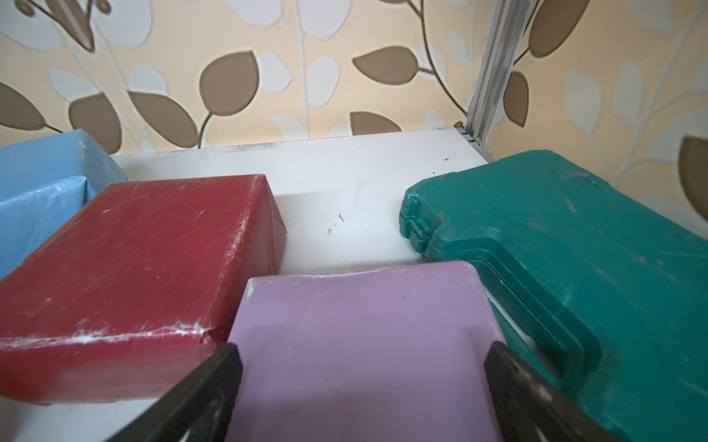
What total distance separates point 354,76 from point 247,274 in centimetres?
38.1

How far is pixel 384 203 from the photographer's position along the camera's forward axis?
1.034 ft

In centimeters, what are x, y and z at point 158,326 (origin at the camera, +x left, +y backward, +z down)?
(10.2, -12.5, 5.2)

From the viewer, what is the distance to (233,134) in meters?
0.44

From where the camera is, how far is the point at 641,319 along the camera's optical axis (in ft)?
0.48

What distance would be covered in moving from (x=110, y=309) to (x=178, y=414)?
0.11 meters

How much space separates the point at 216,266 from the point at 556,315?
0.22 metres

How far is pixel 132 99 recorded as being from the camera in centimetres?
38.2

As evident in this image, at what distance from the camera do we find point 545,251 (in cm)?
18.5

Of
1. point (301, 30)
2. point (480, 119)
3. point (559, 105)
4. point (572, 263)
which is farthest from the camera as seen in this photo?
point (480, 119)

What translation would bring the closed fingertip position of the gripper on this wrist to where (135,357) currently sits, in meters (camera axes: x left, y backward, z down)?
(0.115, -0.031, 0.016)

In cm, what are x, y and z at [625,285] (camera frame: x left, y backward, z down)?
(-17.5, -16.3, 4.3)

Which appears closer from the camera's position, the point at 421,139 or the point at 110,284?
the point at 110,284

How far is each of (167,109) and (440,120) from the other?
19.22 inches

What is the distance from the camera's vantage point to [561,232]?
19.9 cm

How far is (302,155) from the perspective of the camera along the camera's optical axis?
16.34 inches

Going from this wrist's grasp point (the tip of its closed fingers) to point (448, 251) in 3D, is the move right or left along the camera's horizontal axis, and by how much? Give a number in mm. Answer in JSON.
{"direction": "right", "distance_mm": 71}

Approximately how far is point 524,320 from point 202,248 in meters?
0.23

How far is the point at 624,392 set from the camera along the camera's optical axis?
0.394ft

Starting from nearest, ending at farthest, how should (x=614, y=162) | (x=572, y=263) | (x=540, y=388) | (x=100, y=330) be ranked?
(x=540, y=388), (x=100, y=330), (x=572, y=263), (x=614, y=162)

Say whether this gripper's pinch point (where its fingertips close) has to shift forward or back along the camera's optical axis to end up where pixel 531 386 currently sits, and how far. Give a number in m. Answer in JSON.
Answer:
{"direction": "back", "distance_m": 0.023}

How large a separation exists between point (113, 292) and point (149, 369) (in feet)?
0.15

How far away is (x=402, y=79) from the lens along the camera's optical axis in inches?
17.70

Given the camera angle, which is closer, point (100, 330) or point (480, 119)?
point (100, 330)

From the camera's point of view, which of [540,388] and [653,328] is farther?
[653,328]

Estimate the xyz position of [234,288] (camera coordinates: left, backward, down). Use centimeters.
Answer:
(7.5, -14.9, 4.0)

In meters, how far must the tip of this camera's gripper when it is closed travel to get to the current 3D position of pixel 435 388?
0.03
